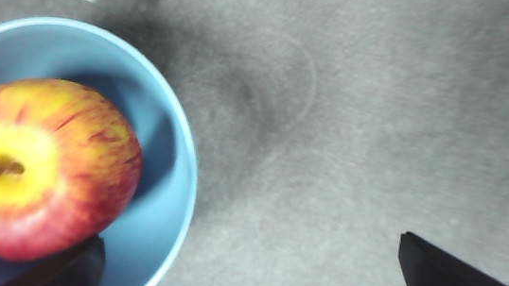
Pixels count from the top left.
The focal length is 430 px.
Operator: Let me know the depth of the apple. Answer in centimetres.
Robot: Around 15.4cm
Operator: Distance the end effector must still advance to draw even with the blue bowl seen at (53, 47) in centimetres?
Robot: Around 8.2cm
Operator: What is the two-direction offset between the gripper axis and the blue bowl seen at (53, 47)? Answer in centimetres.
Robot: Left by 8.5cm, up by 4.5cm
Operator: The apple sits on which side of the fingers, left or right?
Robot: Left
